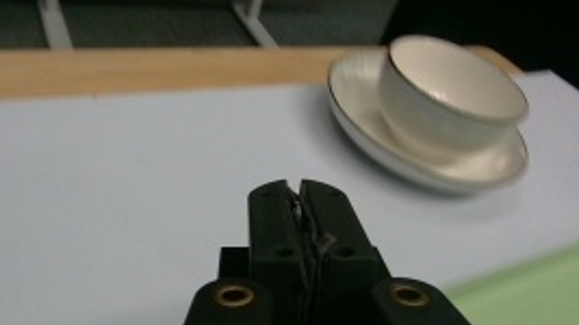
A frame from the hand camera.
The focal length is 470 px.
To get to the saucer @ <480, 170>, what vertical direction in the photo does the cup need to move in? down
Is the cup too wide to fit in the gripper, which opens to 0.2 m? Yes or no? no
